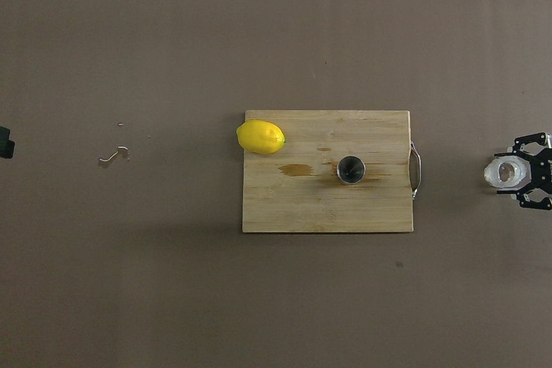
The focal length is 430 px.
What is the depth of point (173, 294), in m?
0.832
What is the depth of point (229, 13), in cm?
92.2
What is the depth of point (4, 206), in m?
0.853
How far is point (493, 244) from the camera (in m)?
0.855
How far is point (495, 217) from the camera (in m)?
0.860
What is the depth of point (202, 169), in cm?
86.6
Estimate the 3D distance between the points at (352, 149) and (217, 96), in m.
0.300
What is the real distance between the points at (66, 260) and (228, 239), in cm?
31.1
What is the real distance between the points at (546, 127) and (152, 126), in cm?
81.3
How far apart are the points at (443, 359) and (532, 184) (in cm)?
37.4
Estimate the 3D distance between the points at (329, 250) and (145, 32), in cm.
59.0
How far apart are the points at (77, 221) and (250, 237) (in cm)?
34.2
